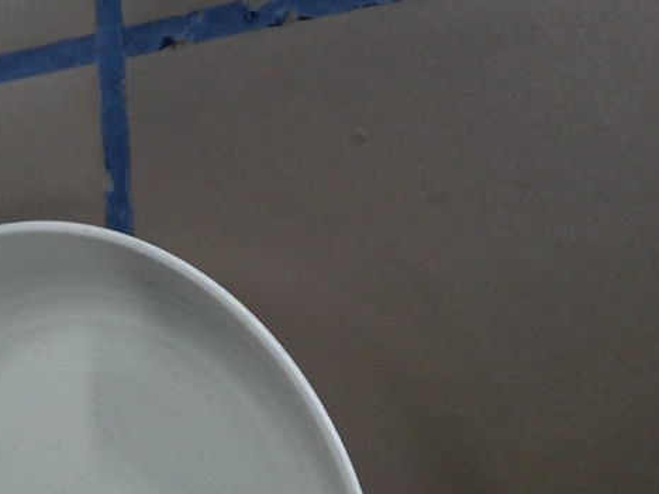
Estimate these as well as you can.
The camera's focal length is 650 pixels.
Camera distance of the cream-white plate located at (66, 435)? A rough figure will do. Answer 'absent' if you can't see it.
Roughly 202 mm.
